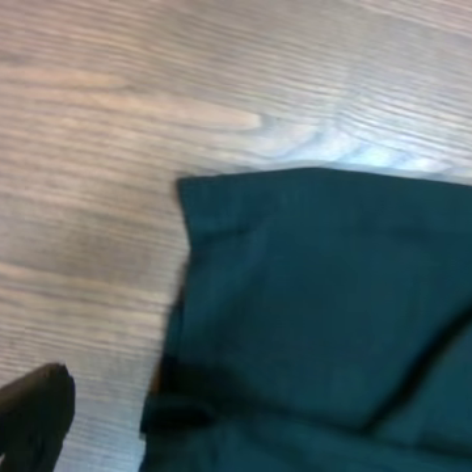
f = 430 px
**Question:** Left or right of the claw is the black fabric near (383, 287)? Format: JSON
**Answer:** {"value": "right"}

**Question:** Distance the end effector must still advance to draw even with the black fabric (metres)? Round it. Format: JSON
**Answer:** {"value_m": 0.16}

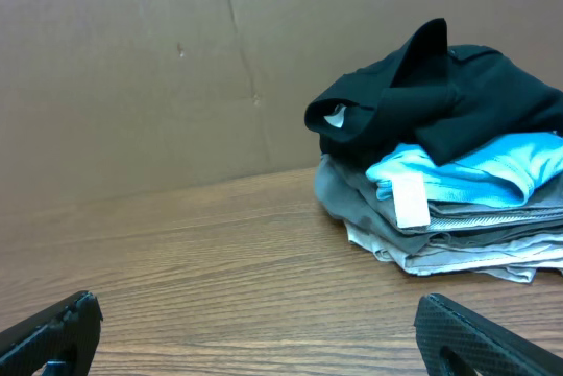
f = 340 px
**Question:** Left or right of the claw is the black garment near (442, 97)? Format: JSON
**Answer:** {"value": "right"}

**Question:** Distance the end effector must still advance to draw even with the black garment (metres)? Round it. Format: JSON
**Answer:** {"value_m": 0.25}

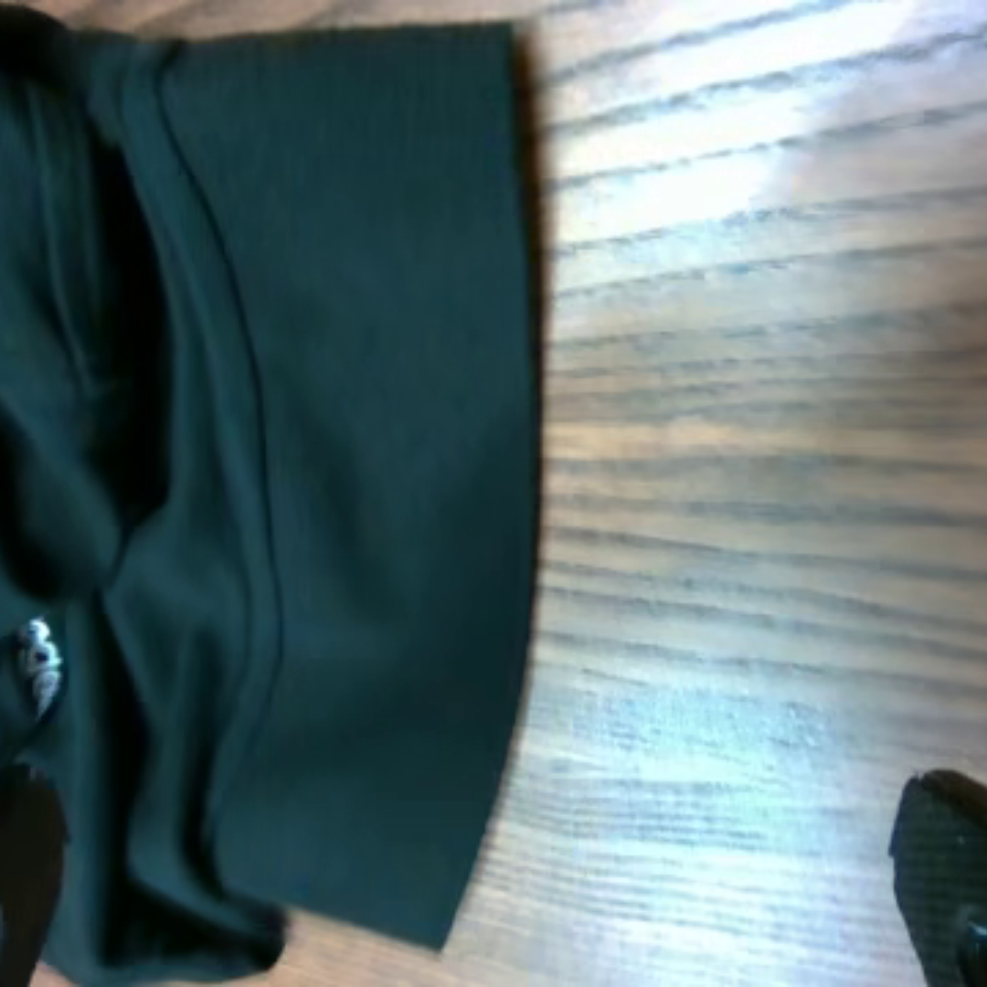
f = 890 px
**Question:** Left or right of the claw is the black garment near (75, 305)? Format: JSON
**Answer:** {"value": "left"}

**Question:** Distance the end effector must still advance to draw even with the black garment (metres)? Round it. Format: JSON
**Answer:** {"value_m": 0.08}

